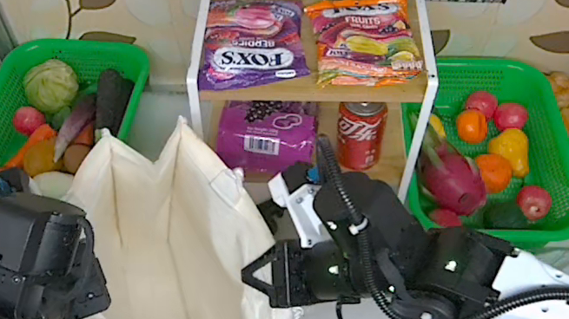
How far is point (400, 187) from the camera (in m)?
0.893
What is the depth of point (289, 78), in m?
0.763
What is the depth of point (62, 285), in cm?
52.8
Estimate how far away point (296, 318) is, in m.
0.645
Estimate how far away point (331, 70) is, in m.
0.751
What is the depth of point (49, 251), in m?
0.462
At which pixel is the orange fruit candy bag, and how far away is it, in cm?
(354, 46), 77.0 cm
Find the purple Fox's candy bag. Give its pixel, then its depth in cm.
(241, 48), 78.1 cm
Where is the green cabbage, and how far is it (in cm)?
(51, 86), 112.2 cm
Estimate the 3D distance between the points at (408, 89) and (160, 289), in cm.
44.4
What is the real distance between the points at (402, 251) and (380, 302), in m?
0.048
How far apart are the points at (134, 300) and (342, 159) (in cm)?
35.4
